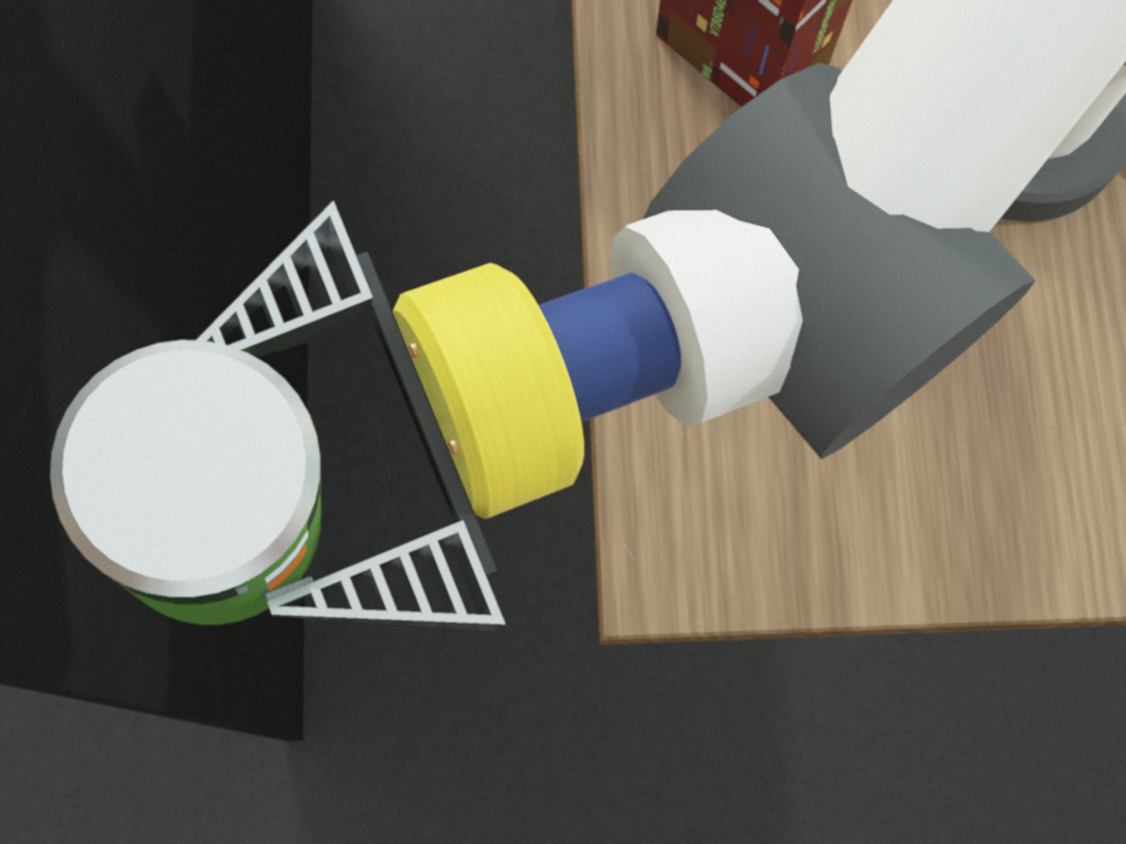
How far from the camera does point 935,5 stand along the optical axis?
43.3 centimetres

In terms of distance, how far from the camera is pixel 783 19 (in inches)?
29.02

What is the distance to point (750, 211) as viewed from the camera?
1.485 feet

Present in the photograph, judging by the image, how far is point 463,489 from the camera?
1.457 feet

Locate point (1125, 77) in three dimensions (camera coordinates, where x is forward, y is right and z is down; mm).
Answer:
(715, 296, -181)

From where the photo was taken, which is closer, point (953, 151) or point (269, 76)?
point (953, 151)

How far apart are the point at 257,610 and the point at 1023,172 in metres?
0.297

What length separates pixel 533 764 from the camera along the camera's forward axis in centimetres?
157.5

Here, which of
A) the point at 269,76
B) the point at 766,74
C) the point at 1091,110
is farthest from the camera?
the point at 269,76

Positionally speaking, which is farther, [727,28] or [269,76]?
[269,76]

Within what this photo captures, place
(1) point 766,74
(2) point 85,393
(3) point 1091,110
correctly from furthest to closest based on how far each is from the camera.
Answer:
(1) point 766,74, (3) point 1091,110, (2) point 85,393

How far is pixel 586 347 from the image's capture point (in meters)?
0.445

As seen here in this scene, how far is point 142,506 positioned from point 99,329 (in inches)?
22.69

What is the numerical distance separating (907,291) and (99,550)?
25.8cm

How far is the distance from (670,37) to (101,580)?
50.9 cm

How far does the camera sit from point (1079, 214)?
2.723 ft

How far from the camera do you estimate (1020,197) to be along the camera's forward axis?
0.798 meters

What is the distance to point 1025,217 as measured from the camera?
32.20 inches

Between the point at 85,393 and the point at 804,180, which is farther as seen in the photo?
the point at 804,180

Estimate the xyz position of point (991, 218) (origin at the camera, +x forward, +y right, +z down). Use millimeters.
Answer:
(460, 145, -69)

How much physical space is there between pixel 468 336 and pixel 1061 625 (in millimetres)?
495

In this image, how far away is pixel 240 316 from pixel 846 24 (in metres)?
0.555

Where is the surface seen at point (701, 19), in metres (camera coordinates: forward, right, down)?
(0.803, 0.082, -0.238)
